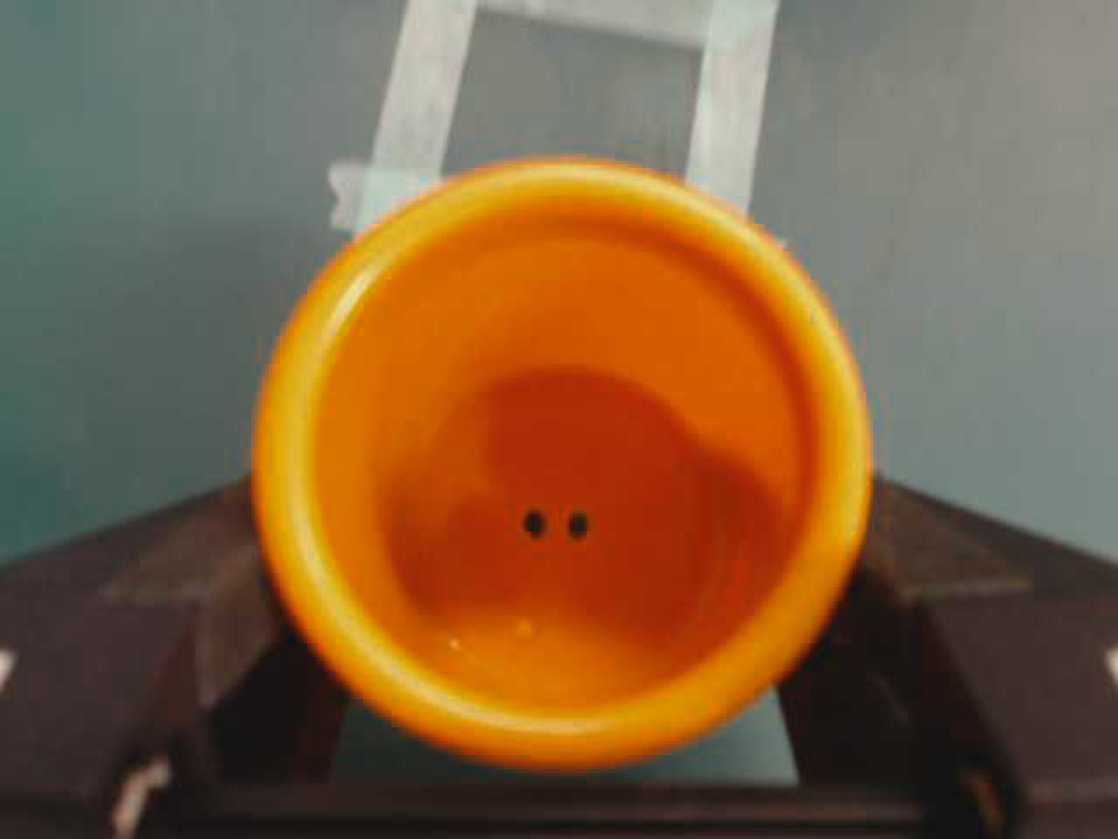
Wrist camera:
The orange cup located at [565, 462] is approximately 0.057 m in width.
Along the camera's viewing axis, the orange cup located at [565, 462] is 0.154 m out.
